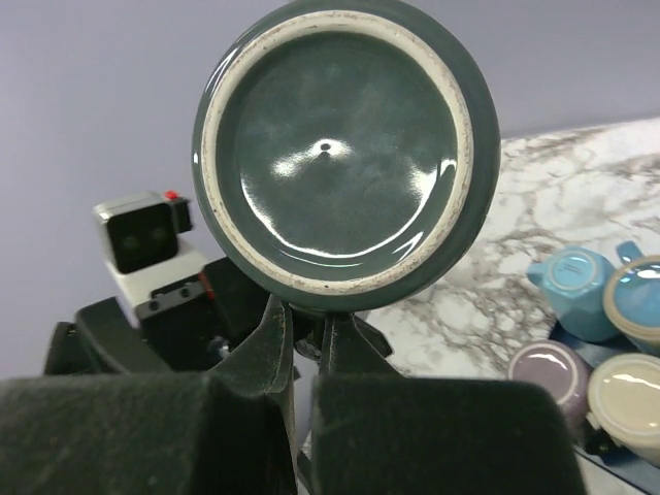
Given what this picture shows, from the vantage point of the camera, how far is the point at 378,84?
0.101 meters

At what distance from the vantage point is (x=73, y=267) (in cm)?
59.8

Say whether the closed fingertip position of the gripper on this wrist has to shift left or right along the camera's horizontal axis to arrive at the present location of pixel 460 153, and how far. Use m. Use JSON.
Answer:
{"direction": "right", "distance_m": 0.037}

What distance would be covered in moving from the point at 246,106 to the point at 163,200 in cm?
17.0

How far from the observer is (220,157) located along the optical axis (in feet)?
0.352

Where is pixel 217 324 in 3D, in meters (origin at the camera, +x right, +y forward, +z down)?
(-0.075, 0.262, 0.048)

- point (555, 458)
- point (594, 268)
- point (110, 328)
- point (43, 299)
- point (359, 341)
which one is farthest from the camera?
point (43, 299)

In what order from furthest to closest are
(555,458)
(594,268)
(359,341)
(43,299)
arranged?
(43,299) → (594,268) → (359,341) → (555,458)

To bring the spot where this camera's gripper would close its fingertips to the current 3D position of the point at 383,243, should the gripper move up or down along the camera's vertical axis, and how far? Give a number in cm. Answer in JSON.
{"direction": "up", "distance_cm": 2.1}

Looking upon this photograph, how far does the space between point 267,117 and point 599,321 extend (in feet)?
1.509

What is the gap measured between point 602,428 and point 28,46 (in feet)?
2.670

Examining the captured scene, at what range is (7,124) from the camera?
0.537m

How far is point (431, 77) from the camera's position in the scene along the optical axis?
9.4cm

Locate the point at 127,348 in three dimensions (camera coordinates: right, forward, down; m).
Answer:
(-0.103, 0.202, 0.049)

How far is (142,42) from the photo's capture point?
1.948 ft

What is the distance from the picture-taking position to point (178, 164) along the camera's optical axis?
0.649 meters

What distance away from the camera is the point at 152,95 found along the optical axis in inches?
24.25

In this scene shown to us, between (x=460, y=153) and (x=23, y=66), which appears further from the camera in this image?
(x=23, y=66)

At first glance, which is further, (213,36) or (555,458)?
(213,36)

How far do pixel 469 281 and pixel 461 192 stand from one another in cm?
61.4

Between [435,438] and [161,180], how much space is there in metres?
0.681

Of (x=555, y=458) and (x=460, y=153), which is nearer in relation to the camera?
(x=555, y=458)

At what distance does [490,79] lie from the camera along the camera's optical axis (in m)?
0.667

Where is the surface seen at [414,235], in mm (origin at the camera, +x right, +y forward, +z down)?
(20, 102, -4)

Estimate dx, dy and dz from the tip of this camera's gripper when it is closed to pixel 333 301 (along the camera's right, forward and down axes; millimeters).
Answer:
(6, -44, -6)

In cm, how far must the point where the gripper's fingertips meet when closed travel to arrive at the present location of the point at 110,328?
12.4

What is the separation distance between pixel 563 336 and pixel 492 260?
179mm
